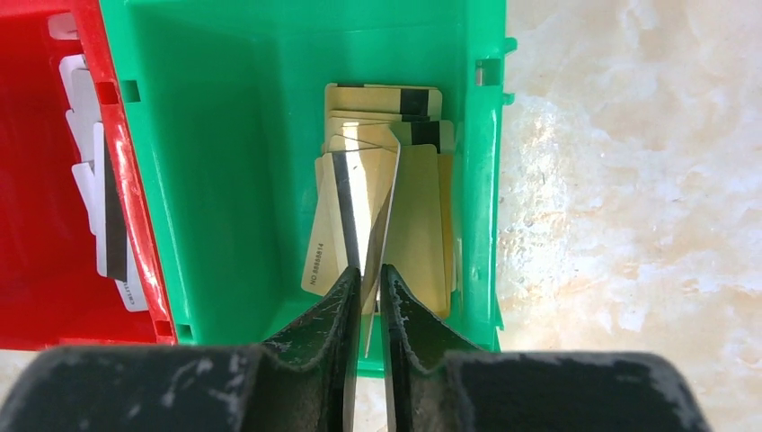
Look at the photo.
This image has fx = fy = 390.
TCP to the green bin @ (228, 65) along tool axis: 7.7 cm
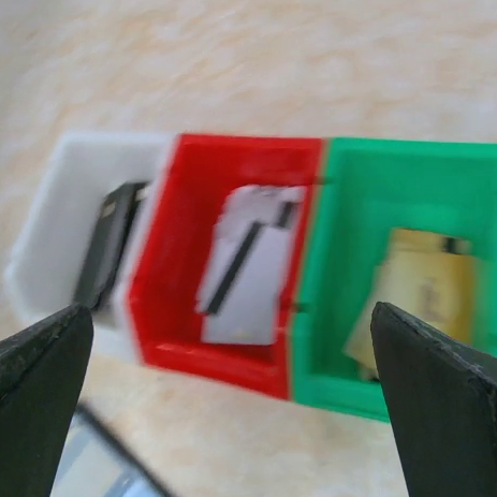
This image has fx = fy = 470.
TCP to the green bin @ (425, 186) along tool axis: 16.6 cm
